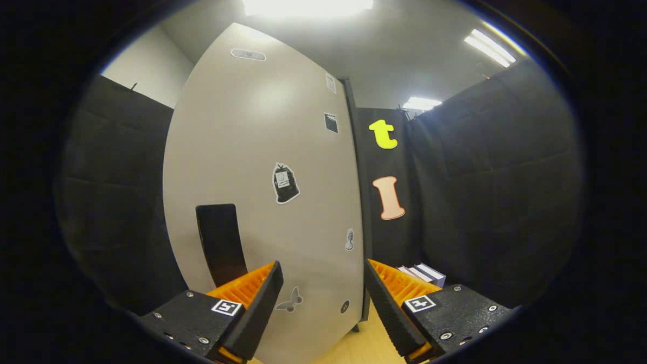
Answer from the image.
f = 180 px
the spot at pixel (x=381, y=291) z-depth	9.1 cm.
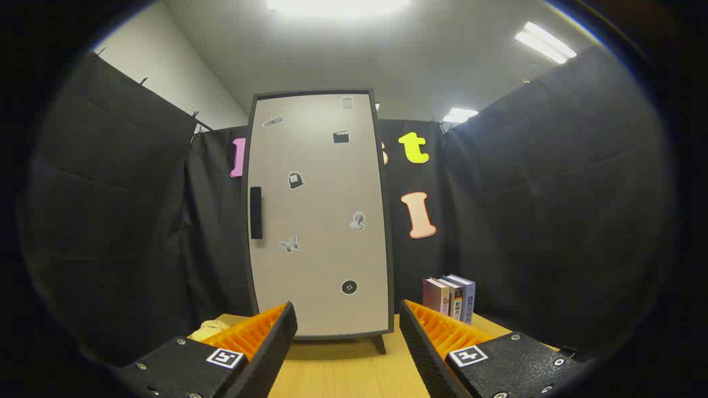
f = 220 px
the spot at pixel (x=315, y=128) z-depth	58.3 cm.
